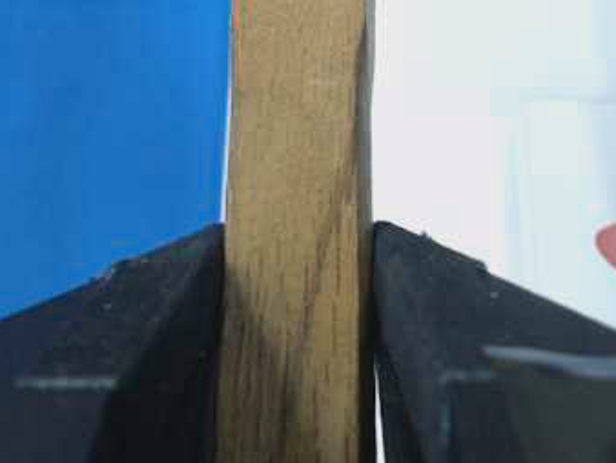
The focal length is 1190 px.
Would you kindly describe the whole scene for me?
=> A close-up view shows a brown, upright piece that looks like wood between two dark gripper fingers. The background is bright blue on the left and mostly white on the right. A small bit of something reddish-pink shows at the right edge.
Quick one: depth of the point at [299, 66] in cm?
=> ~13.9 cm
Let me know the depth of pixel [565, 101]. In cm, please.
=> ~35.4 cm
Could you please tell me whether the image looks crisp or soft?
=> Soft and slightly blurry
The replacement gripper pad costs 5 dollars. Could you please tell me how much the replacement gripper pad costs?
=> The replacement gripper pad costs 5 dollars.
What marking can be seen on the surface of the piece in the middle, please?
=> Dark grain streaks
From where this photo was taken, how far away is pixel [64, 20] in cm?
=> ~37.9 cm
